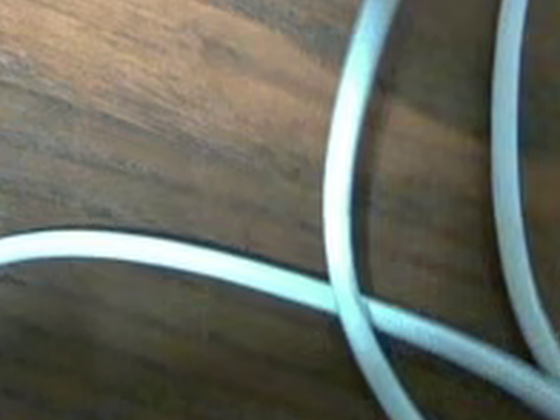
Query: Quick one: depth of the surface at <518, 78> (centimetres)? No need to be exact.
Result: Approximately 12 centimetres
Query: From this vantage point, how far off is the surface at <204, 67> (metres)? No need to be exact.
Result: Approximately 0.11 metres
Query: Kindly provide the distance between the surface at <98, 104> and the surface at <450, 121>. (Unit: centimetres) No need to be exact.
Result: Approximately 4 centimetres
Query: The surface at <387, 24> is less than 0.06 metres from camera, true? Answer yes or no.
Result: No
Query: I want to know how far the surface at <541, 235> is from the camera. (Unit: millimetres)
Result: Approximately 116 millimetres
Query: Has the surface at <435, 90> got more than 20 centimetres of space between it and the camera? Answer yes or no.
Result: No
